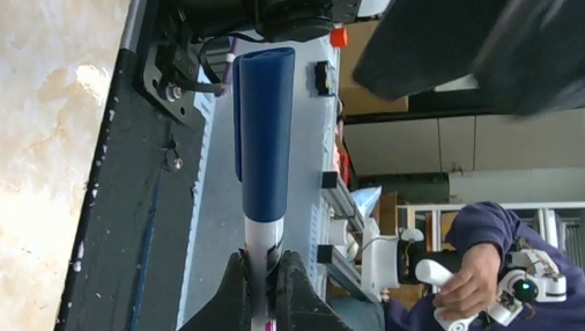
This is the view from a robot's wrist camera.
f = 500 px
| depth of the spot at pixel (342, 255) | 34 in |
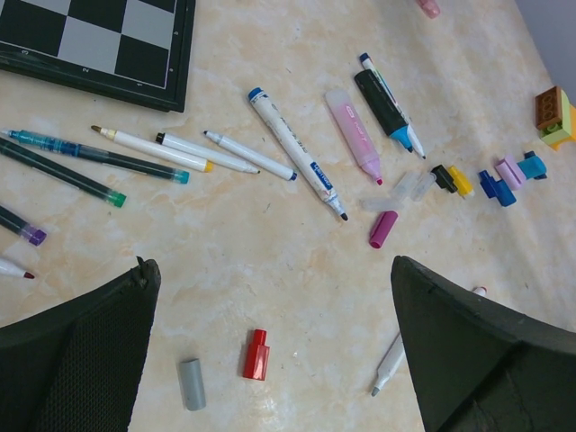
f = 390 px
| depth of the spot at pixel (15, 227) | 9 in |
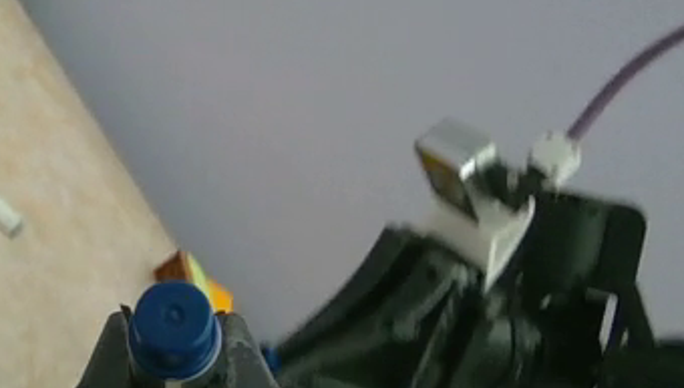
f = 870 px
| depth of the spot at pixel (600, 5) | 31 in |
